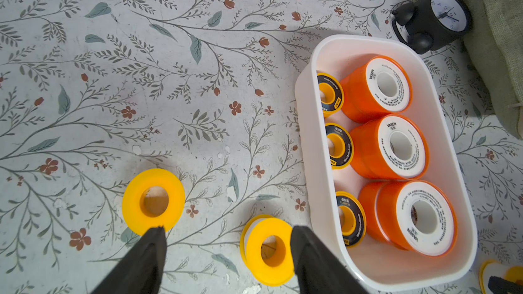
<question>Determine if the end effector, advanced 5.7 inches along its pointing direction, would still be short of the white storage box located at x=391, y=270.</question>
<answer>no</answer>
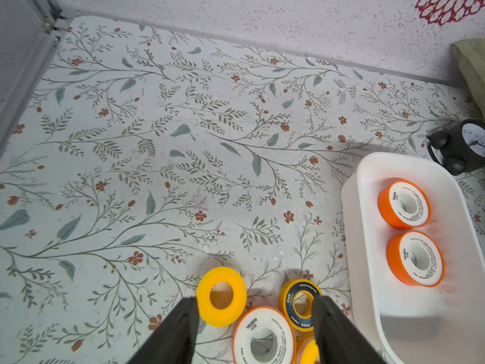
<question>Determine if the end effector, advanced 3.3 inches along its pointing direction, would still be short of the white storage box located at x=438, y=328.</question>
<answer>yes</answer>
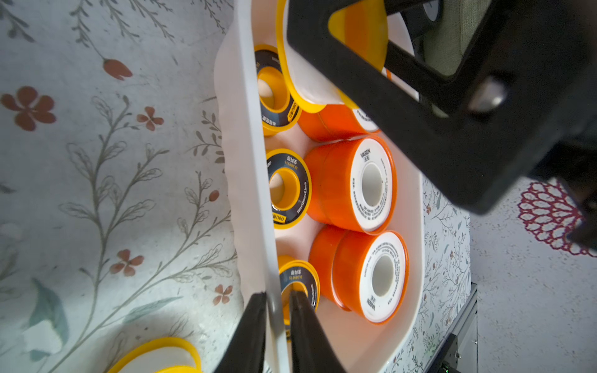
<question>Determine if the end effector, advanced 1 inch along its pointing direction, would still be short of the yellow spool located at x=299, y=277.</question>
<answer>yes</answer>
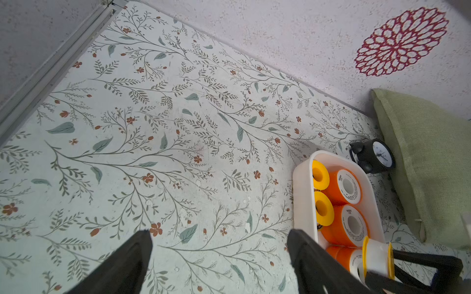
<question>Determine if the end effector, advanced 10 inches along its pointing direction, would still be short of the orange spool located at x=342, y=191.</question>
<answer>no</answer>
